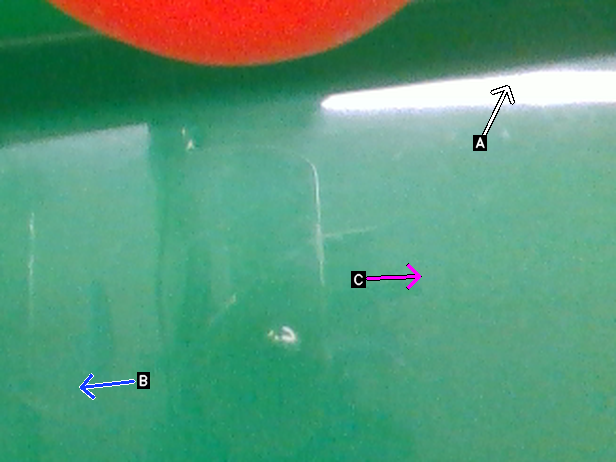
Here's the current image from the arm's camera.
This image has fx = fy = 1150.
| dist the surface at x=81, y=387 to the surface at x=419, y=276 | 11.0 centimetres |
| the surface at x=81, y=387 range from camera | 35.1 centimetres |
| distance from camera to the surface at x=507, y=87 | 38.4 centimetres |
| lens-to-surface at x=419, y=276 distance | 36.4 centimetres |
